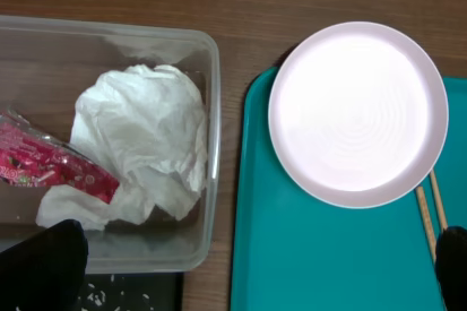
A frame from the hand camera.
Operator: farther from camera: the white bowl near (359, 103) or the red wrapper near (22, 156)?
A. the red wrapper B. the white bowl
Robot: B.
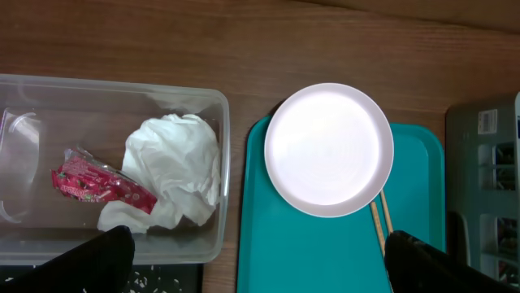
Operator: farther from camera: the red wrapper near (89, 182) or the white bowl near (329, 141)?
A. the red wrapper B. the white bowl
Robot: B.
